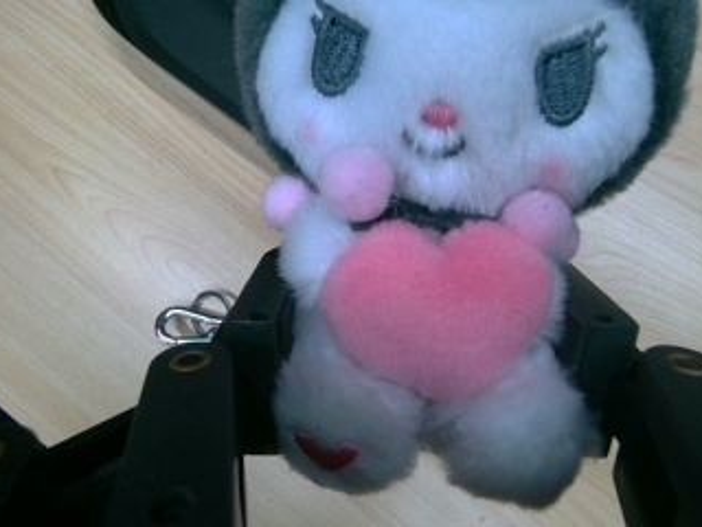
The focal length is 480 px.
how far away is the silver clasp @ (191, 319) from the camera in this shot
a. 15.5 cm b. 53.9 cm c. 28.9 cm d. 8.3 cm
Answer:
c
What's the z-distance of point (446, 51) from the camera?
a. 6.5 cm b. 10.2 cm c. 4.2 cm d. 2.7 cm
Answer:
a
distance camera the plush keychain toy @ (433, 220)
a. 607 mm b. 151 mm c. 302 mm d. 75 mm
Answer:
d
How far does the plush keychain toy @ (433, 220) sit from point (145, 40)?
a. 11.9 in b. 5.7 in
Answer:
a
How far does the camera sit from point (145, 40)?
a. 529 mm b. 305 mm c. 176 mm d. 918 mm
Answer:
b
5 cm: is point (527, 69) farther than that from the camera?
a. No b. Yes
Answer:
b
